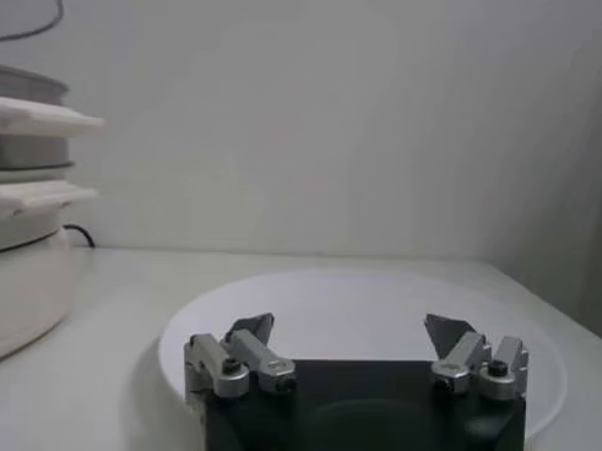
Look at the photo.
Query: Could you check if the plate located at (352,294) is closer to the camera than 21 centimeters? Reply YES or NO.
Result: NO
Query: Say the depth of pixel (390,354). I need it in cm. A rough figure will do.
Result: approximately 35 centimeters
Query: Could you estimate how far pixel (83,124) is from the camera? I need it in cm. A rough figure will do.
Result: approximately 35 centimeters
